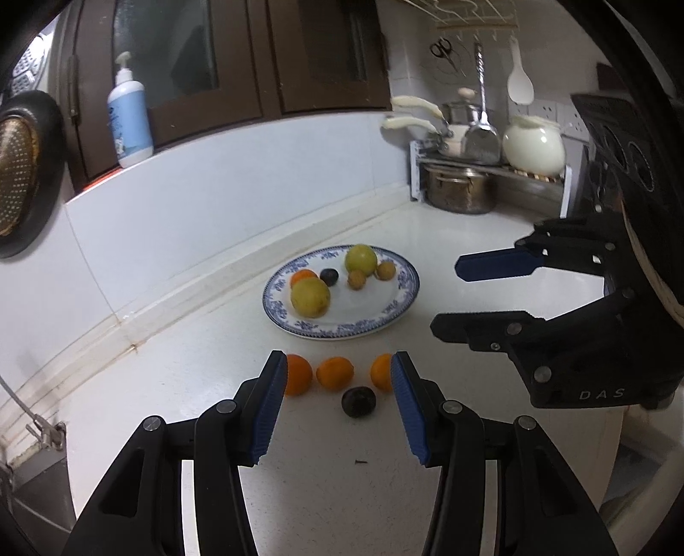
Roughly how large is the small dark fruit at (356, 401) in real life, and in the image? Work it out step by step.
Real span ~ 2.9 cm
Edge pixels: (341, 406), (375, 397)
Span in pixels = sqrt((375 - 341)**2 + (406 - 397)**2) = 35 px
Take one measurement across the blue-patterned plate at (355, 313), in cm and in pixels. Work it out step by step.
Real span ~ 21.3 cm
Edge pixels: (263, 307), (418, 276)
Span in pixels = sqrt((418 - 263)**2 + (307 - 276)**2) = 158 px
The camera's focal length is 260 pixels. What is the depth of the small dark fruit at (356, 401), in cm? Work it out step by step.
Depth = focal length * real span / span in pixels = 260 * 2.9 / 35 = 21.5 cm
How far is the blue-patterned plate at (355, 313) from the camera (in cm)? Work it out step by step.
Depth = focal length * real span / span in pixels = 260 * 21.3 / 158 = 35.1 cm
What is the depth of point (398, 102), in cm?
44.0
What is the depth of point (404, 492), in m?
0.149
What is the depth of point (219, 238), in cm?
38.1
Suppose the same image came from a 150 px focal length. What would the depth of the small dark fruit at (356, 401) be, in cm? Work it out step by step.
Depth = focal length * real span / span in pixels = 150 * 2.9 / 35 = 12.4 cm
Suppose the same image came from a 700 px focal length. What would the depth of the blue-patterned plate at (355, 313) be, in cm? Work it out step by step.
Depth = focal length * real span / span in pixels = 700 * 21.3 / 158 = 94.4 cm
